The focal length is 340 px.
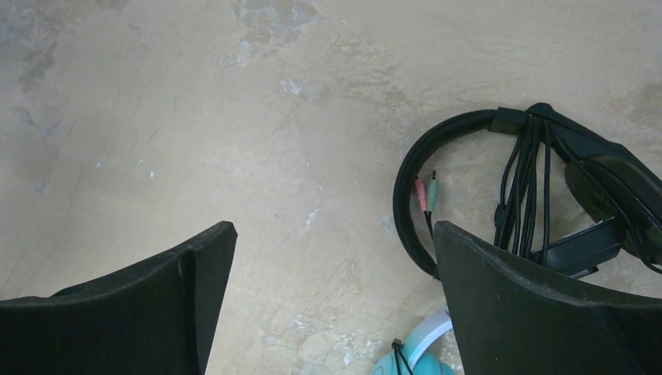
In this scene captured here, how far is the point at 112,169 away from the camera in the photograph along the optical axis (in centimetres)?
38.1

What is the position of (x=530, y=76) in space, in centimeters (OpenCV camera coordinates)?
(17.5, -10.6, 30.5)

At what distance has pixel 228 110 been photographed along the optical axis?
0.359 meters

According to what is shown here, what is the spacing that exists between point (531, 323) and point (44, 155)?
515 millimetres

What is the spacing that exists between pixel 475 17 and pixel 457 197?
0.559ft

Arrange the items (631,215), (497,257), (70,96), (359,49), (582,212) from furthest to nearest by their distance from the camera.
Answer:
(70,96), (359,49), (582,212), (631,215), (497,257)

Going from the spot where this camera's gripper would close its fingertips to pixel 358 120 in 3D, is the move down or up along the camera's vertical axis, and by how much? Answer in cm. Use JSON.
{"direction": "up", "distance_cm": 8.6}

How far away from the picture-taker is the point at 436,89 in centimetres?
32.0

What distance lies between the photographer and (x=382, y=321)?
31.6 cm

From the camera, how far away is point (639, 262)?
281 millimetres

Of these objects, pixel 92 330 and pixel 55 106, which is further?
pixel 55 106

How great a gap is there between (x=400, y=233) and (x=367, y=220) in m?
0.049

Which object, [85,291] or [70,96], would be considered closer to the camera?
[85,291]

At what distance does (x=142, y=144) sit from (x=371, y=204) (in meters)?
0.263

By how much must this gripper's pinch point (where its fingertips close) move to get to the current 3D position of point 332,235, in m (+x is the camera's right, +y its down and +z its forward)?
(-0.003, 0.026, 0.180)

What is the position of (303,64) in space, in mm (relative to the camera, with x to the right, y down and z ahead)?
(-35, -131, 346)

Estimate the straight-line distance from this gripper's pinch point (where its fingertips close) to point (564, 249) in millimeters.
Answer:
176

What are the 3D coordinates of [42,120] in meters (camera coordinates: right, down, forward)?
(-0.355, -0.087, 0.404)

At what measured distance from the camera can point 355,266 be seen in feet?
1.064

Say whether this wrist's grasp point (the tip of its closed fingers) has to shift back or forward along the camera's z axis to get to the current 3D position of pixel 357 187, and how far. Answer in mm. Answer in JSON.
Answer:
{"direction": "forward", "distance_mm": 179}

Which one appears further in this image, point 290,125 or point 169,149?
point 169,149

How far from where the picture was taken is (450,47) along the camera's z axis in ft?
1.048

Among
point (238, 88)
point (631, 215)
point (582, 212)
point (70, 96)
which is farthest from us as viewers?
point (70, 96)

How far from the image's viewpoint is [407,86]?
0.325m

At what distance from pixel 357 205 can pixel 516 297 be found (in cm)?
24.8

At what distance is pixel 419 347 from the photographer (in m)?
0.259

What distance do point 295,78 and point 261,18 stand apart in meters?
0.079
